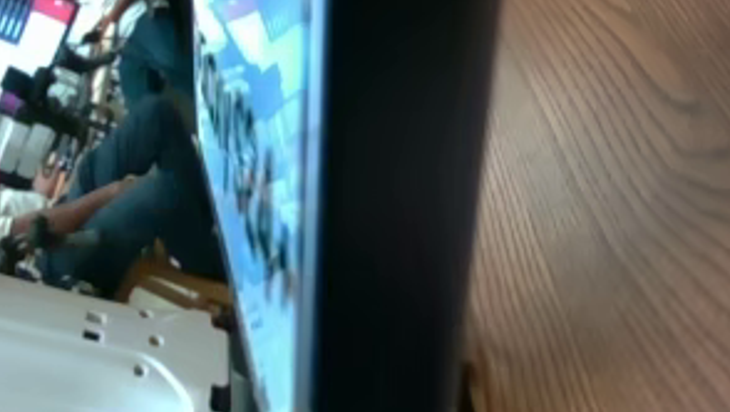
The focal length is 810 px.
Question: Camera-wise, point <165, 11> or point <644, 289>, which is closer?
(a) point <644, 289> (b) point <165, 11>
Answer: (a)

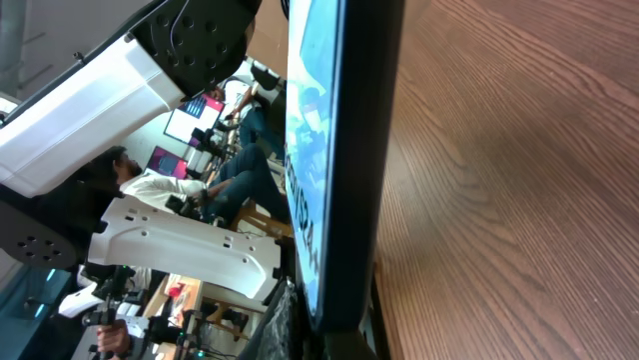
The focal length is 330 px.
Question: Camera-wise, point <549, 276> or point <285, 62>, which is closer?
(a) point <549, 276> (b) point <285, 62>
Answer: (a)

